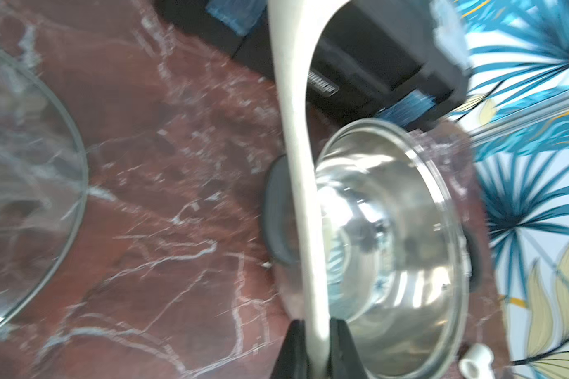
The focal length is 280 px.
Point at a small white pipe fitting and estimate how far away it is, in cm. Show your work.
Location: (475, 363)
Edges: (459, 371), (491, 367)
Span in pixels = sqrt((491 - 459)**2 + (371 - 367)**2) = 32 px
Real span ~ 5.4 cm
Distance = focal length * real span / span in pixels = 280 * 5.4 / 32 = 47.2 cm
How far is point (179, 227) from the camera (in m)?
0.28
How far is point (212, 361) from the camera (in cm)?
26.4
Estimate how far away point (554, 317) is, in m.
0.63
